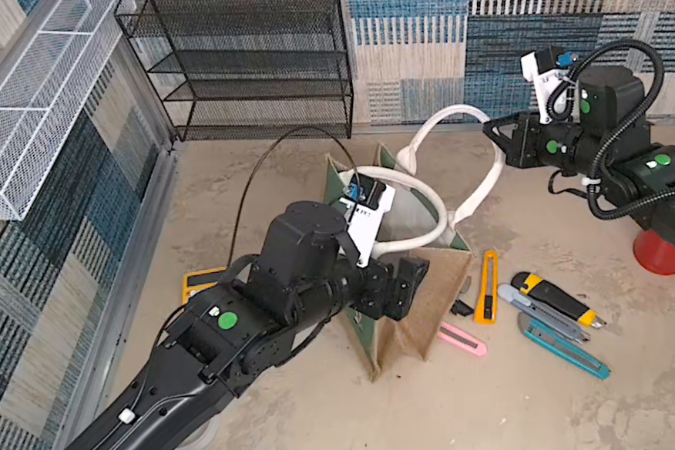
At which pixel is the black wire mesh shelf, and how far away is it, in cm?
(227, 50), 111.4 cm
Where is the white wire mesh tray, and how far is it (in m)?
(91, 14), 0.937 m
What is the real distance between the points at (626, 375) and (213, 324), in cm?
66.1
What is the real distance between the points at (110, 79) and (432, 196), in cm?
67.6
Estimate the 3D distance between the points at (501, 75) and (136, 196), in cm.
76.8
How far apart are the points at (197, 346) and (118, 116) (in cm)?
78.3
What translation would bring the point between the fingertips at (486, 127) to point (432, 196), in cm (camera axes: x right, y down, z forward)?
-7.3, 9.4, 1.7
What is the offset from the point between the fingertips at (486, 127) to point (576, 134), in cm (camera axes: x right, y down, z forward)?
9.2, 2.0, -11.8
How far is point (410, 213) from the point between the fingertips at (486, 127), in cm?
17.5
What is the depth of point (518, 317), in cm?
95.3
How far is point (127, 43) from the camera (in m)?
0.897
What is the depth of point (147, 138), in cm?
121.5
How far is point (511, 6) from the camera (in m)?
1.063
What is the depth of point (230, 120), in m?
1.250
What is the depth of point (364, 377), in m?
0.896
